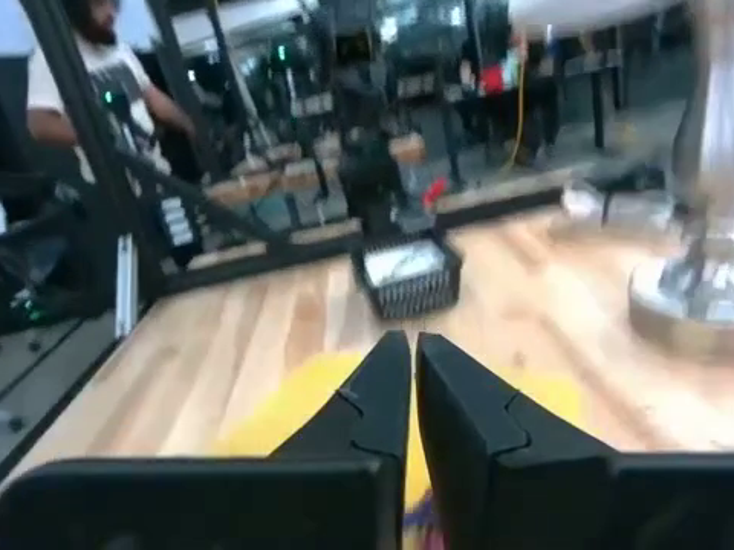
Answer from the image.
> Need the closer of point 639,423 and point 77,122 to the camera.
Point 639,423.
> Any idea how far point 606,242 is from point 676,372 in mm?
~271 mm.
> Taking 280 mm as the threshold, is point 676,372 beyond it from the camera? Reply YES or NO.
YES.
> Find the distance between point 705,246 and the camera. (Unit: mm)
~368 mm.
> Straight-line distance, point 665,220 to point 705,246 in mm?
~214 mm.
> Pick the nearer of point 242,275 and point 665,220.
Point 665,220.
